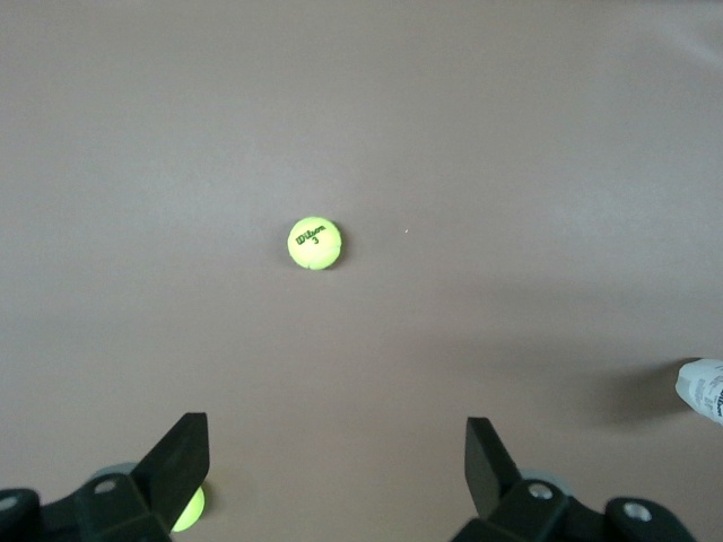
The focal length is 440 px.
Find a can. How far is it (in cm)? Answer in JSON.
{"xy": [702, 388], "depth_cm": 54.9}
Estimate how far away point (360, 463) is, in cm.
63.3
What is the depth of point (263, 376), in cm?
62.9
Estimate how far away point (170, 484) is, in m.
0.12
